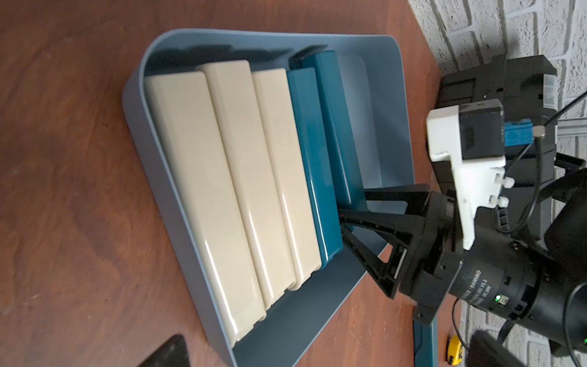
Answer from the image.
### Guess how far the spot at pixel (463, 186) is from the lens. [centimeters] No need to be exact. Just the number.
18

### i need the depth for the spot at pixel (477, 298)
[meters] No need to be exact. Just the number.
0.20

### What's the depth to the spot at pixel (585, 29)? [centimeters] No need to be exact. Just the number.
43

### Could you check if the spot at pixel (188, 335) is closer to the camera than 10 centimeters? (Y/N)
N

